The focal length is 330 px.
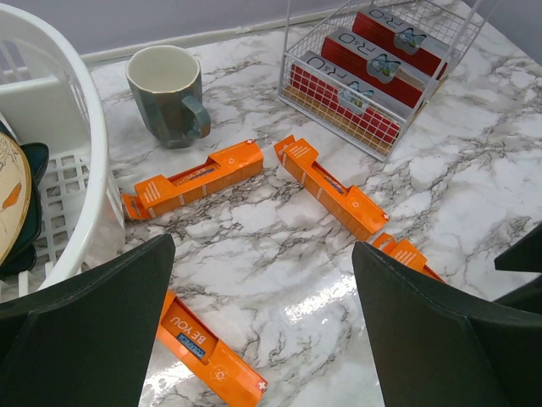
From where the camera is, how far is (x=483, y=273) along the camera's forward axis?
413 millimetres

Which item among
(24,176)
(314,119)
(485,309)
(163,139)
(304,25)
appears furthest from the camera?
(304,25)

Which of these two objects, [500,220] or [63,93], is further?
[500,220]

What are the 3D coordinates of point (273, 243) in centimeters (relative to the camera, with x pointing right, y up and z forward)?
(0.0, -4.4, 40.6)

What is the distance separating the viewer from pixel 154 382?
1.055ft

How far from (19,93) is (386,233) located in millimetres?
457

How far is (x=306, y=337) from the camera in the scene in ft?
1.17

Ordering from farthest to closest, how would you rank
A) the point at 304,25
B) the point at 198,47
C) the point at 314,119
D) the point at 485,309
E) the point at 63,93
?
the point at 304,25 → the point at 198,47 → the point at 314,119 → the point at 63,93 → the point at 485,309

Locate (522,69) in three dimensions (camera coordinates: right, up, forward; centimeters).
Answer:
(48.0, 26.7, 63.3)

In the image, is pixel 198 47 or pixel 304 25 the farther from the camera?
pixel 304 25

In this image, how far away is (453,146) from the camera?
0.52m

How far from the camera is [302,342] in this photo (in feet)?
1.16

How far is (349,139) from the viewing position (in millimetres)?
496

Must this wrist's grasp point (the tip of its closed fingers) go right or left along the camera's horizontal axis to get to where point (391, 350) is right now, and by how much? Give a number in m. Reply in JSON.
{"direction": "right", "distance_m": 0.043}

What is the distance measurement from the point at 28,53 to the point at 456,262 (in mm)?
553

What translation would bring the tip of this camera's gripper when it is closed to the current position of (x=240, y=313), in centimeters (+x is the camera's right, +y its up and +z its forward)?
(-2.9, -9.7, 21.3)

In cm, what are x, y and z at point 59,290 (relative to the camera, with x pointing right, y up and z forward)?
(-6.0, -2.3, 9.1)

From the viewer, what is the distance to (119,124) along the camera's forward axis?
473 millimetres

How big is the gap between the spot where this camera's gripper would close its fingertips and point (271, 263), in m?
0.25

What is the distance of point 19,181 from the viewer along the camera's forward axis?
326 millimetres

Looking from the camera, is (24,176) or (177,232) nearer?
(24,176)

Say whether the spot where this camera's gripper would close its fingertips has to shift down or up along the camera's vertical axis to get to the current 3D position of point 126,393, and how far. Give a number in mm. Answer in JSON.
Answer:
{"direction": "down", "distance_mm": 41}

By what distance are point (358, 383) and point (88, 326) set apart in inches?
12.82

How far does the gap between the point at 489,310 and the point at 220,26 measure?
2.170 feet

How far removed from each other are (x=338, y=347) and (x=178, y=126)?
1.043ft

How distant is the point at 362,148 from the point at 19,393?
47.8 centimetres

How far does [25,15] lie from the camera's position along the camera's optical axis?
1.059 ft
